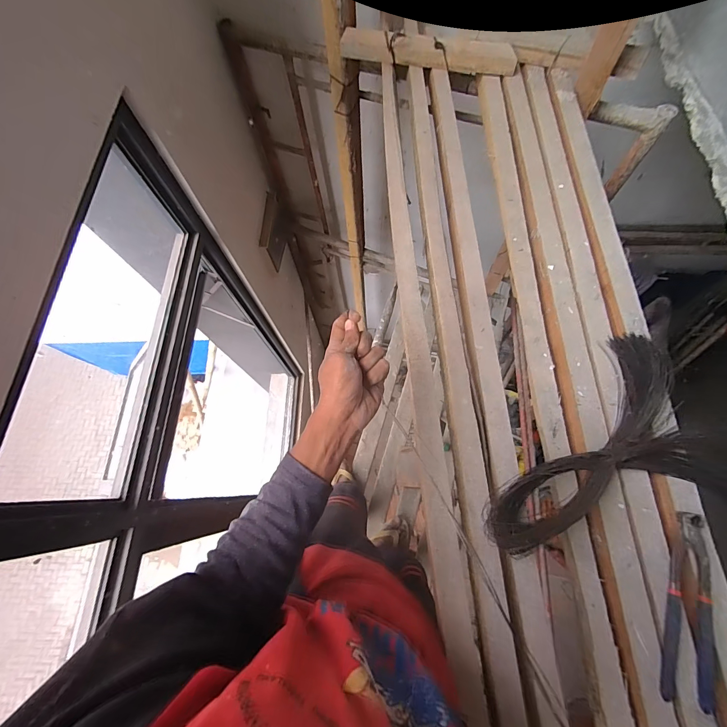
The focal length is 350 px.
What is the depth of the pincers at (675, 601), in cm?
45.5
